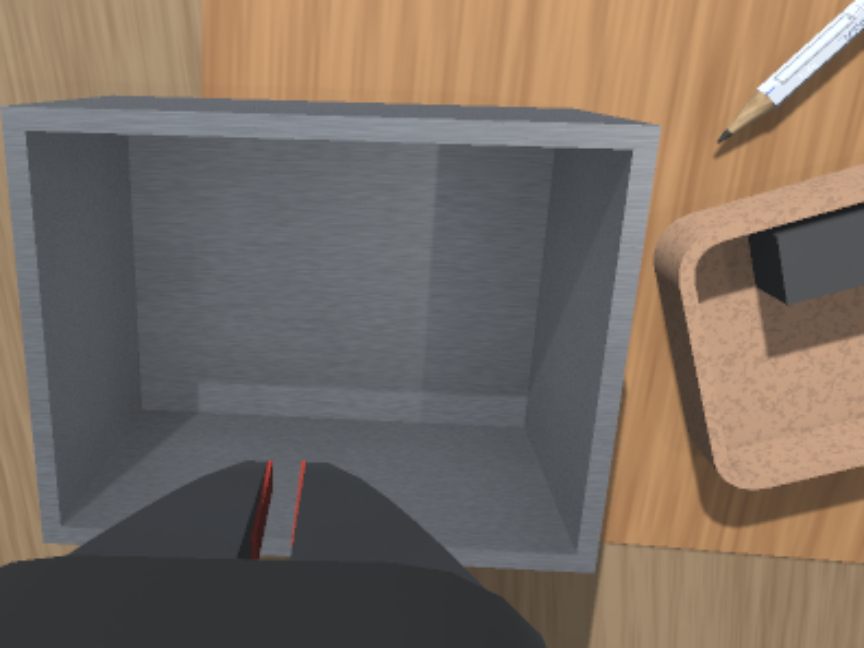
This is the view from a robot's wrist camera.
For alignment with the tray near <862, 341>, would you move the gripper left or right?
For the tray near <862, 341>, it's right.
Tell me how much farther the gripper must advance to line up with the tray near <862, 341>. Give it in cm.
Roughly 11.9cm.
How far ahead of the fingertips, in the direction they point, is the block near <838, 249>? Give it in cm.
Around 9.7cm to go.
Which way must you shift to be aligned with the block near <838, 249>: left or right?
That's right.
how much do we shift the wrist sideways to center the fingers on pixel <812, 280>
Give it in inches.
It comes to 6.0in right.
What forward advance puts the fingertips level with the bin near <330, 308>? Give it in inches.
Something like 4.9in.
